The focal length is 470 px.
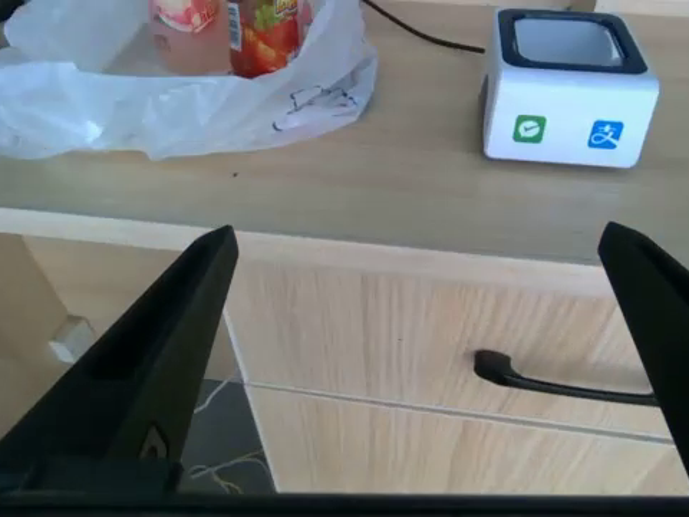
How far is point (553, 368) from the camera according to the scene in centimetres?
28.3

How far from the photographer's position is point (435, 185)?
10.83 inches

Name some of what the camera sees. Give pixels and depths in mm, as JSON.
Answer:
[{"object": "black drawer handle", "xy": [560, 388], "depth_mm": 264}, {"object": "bag", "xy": [101, 106], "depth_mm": 226}]

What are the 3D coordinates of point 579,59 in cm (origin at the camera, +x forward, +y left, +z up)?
(27.5, -14.4, 12.2)

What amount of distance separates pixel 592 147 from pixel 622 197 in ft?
0.120

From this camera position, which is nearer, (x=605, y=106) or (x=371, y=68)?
(x=605, y=106)

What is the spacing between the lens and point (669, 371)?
3.49 inches

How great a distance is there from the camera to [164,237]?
258mm

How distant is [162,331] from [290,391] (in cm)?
28.3

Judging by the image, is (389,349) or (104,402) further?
(389,349)

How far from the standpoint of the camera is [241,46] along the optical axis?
0.356 m

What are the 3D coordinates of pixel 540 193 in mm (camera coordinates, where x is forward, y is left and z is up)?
(267, -116, 38)

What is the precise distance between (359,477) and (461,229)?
287mm

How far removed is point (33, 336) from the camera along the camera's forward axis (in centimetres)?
111.7

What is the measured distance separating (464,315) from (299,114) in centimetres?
16.2

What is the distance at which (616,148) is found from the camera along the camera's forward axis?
0.272 metres

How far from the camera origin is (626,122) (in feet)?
0.861

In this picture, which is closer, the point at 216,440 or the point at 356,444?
the point at 356,444
